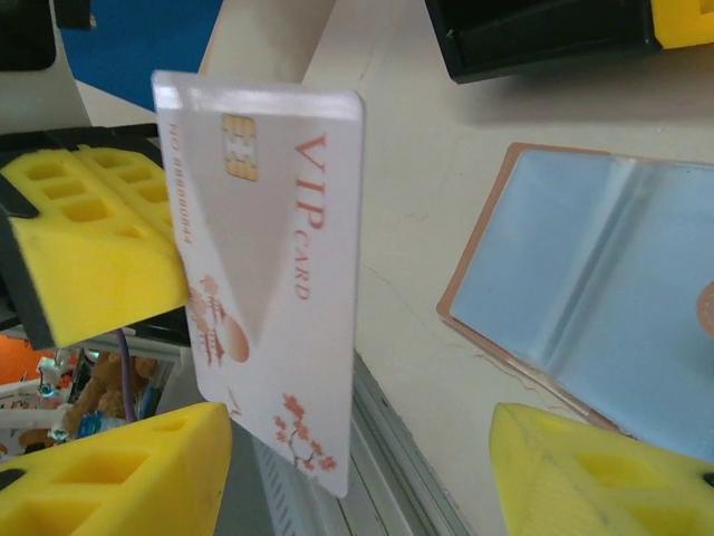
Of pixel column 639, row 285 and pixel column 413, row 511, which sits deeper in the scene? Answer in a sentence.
It would be pixel column 413, row 511.
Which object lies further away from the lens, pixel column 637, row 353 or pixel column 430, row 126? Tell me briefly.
Looks like pixel column 430, row 126.
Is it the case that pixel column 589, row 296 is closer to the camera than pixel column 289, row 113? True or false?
false
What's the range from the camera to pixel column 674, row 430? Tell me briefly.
Around 0.142 m.
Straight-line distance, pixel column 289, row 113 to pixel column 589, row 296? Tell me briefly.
About 0.157 m.
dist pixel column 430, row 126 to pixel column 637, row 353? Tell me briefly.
Roughly 0.218 m.
